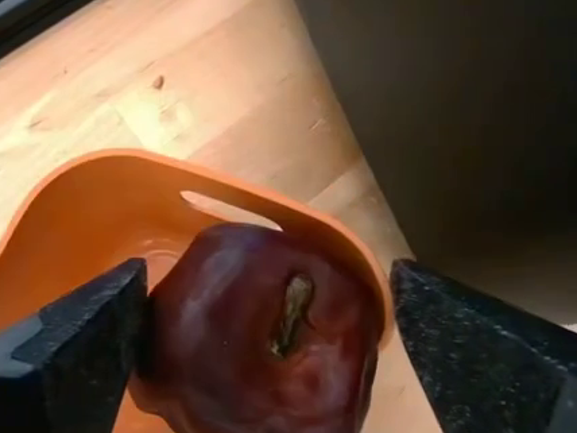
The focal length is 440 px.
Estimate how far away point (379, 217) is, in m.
0.18
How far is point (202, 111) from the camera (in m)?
0.20
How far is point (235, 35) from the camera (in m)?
0.21
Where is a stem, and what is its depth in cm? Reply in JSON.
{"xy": [295, 308], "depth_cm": 9.5}
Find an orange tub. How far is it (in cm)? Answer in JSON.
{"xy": [73, 242], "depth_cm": 14.5}
